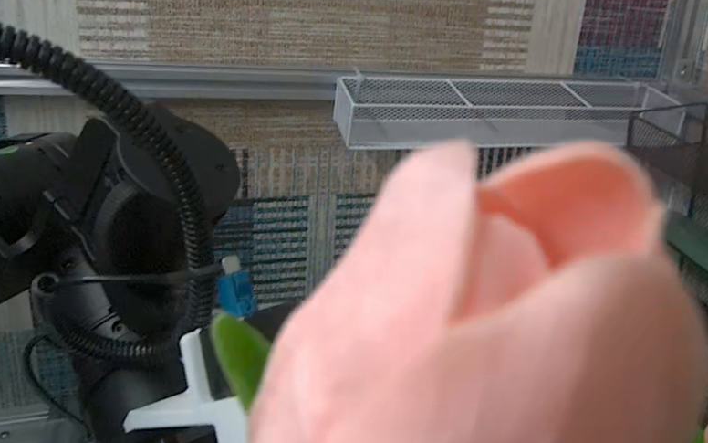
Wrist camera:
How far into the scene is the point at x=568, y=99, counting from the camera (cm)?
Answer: 78.8
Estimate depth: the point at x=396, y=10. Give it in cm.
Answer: 71.6
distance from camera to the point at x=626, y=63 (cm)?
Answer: 82.1
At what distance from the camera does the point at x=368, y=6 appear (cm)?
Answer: 70.7
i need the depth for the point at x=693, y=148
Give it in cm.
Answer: 74.7
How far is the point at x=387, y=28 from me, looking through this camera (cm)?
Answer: 72.4
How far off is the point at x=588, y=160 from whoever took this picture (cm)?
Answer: 8.1
